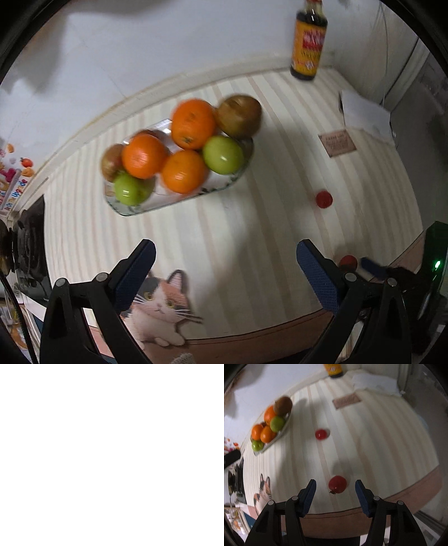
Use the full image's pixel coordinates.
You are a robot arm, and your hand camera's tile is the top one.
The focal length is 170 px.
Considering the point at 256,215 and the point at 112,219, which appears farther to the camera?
the point at 112,219

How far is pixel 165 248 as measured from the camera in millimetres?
244

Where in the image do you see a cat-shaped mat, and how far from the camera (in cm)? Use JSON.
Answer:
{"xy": [159, 308], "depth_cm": 21.6}

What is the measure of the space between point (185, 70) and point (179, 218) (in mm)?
301

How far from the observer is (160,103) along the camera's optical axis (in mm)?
338

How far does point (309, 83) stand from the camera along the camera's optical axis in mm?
306

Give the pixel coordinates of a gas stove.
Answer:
[25,246]

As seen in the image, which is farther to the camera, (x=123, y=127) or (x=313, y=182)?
(x=123, y=127)

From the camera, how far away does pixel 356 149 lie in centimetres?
24.7

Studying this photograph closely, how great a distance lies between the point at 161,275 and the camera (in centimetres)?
23.2

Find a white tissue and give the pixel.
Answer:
(363, 112)

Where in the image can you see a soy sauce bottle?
[308, 42]

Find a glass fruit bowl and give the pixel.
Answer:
(230, 180)

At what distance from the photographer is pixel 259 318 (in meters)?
0.196

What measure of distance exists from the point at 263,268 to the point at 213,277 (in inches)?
2.84

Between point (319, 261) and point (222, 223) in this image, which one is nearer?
point (319, 261)

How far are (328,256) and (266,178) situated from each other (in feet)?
0.510

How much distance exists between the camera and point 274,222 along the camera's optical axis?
0.771 ft

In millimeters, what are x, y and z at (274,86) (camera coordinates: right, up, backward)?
(106, 225, -311)

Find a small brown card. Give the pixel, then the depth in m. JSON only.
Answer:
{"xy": [337, 145], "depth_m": 0.255}

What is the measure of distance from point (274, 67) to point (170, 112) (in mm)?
265

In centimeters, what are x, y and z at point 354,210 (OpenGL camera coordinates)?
(21.0, -3.2, -22.0)

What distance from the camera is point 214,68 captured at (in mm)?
299
